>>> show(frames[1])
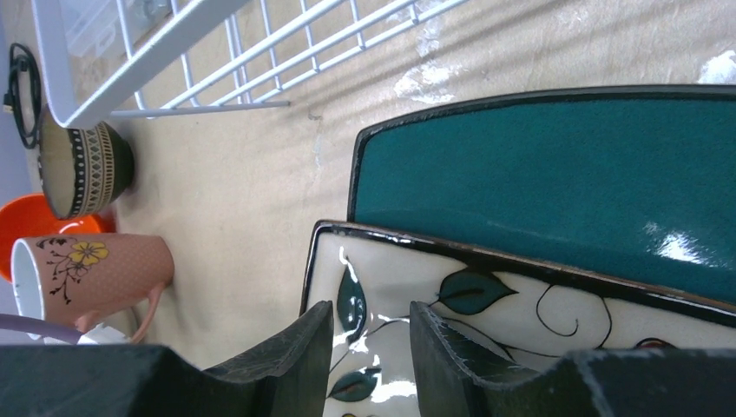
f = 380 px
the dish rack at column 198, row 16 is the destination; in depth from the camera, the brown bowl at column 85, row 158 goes closer
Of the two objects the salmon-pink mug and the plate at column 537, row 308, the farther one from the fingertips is the salmon-pink mug.
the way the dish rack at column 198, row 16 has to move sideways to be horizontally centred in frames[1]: right.
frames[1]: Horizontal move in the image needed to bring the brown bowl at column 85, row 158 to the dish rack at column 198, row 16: right.
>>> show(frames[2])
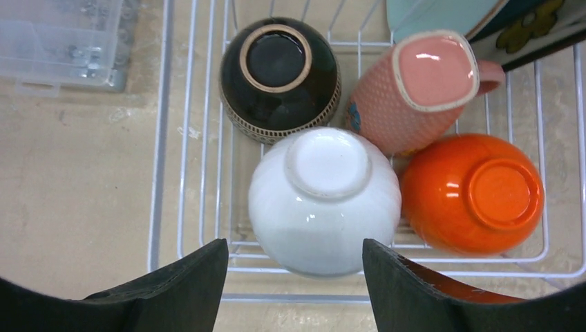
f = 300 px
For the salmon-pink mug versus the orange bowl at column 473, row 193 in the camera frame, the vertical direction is up.
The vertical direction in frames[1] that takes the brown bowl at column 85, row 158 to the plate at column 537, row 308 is down.
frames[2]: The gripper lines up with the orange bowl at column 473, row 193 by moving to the right.
